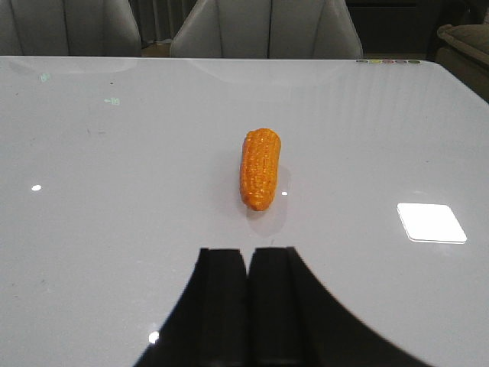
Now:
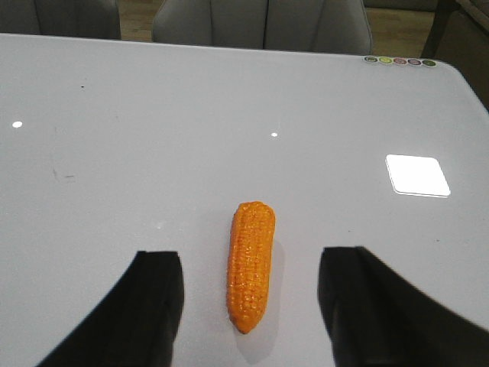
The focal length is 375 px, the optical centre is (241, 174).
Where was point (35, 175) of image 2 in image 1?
[72, 133]
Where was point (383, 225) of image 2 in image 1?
[378, 155]
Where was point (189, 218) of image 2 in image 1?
[206, 155]
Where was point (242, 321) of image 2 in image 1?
[254, 198]
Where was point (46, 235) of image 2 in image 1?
[82, 166]
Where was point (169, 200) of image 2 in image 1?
[187, 145]
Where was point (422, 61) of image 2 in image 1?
[408, 61]
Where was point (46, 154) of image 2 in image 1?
[81, 121]
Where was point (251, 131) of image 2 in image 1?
[258, 105]
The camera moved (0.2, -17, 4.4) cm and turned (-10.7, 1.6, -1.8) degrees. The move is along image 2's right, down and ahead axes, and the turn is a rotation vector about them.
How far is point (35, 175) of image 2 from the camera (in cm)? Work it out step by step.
Match in image 1: (72, 133)
Lens distortion: small
Without the rotation = (72, 133) rotated by (10.7, -1.6, 1.8) degrees = (55, 53)
Shift in y = 53 - 175 = -122 px
Pixels from centre = 53 - 174 = -121 px
Depth = (focal length * move down - pixels from centre * move ahead) / shift = (375 * (-17) - (-121) * 4.4) / (-122) = (-6375 - (-532.4)) / (-122) = -5842.6 / (-122) = 47.9 cm
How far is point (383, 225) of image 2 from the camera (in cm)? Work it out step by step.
Match in image 1: (378, 155)
Lens distortion: small
Without the rotation = (378, 155) rotated by (10.7, -1.6, 1.8) degrees = (371, 88)
Shift in y = 88 - 225 = -137 px
Pixels from centre = 88 - 174 = -86 px
Depth = (focal length * move down - pixels from centre * move ahead) / shift = (375 * (-17) - (-86) * 4.4) / (-137) = (-6375 - (-378.4)) / (-137) = -5996.6 / (-137) = 43.8 cm
